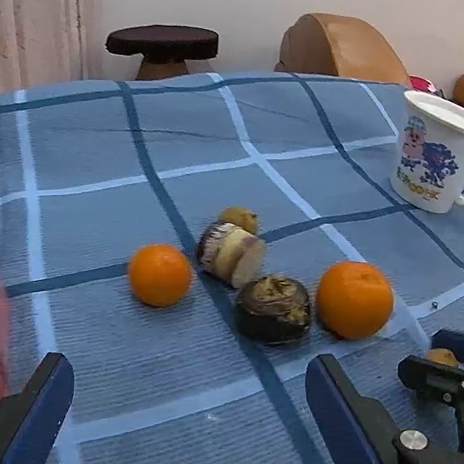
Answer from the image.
If a visual-servo error is the white printed mug's pixel position minus the small fruit at (160, 270)'s, does the x part of that error point left or right? Answer: Right.
Which side edge of the image, right or left, would the white printed mug reach first if pushed sideways along the shortest route out? Answer: Right.
Between the small fruit at (160, 270) and the image centre, which has the smaller pixel x-coordinate, the object or the centre? Answer: The object.
Compared with the white printed mug, does the small fruit at (160, 270) have more room between it and the photo's bottom edge? Answer: No.
